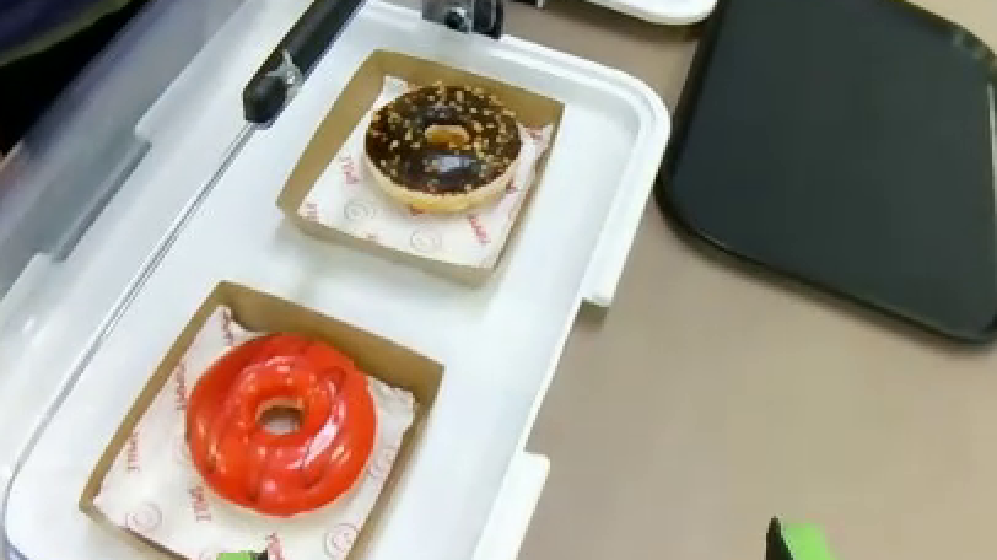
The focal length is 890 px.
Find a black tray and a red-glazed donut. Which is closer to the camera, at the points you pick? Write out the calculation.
Black tray: at (841, 141), depth ≈ 59.1 cm
Red-glazed donut: at (268, 472), depth ≈ 39.5 cm
Depths: 39.5 < 59.1
Closer: red-glazed donut
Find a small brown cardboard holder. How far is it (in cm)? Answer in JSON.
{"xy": [389, 362], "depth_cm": 44.3}
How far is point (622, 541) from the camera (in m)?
0.427
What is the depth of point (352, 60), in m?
0.585
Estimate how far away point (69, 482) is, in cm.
42.0
